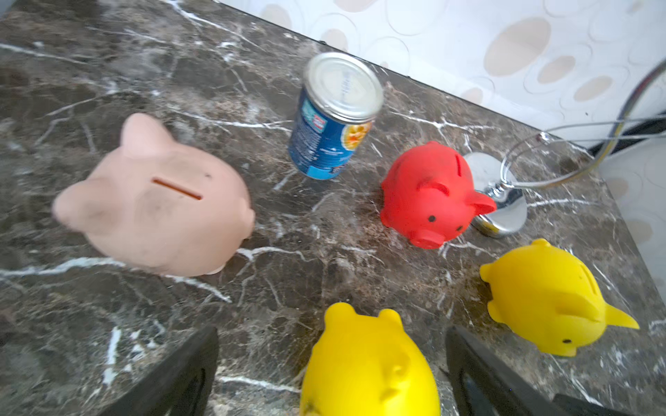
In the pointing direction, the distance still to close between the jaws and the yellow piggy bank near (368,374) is 1.0 inches.
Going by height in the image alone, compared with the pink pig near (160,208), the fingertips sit lower.
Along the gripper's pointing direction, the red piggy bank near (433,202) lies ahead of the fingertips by 6.1 inches.
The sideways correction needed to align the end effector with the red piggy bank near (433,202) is 4.2 inches right.
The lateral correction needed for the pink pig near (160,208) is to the left.
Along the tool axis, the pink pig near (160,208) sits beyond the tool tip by 2.9 inches.
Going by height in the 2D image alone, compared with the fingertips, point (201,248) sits higher.
